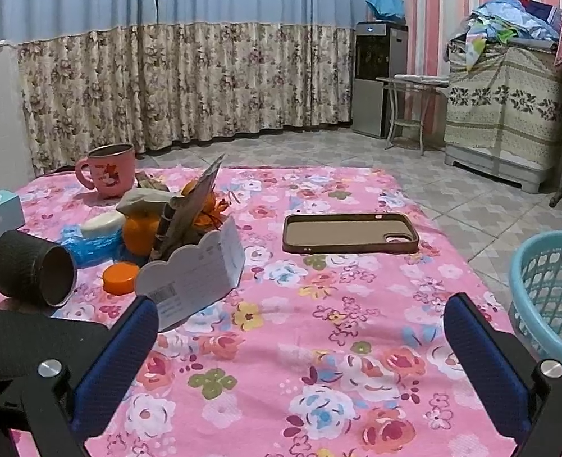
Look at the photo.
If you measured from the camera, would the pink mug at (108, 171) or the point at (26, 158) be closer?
the pink mug at (108, 171)

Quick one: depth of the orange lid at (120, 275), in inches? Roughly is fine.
approx. 12 in

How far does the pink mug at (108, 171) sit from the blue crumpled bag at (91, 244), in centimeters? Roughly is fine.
approx. 17 cm

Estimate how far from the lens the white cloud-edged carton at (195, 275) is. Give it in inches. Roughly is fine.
approx. 10 in

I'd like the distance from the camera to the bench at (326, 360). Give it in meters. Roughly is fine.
approx. 0.22 m

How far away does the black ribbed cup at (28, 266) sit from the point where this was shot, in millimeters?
approx. 234 mm

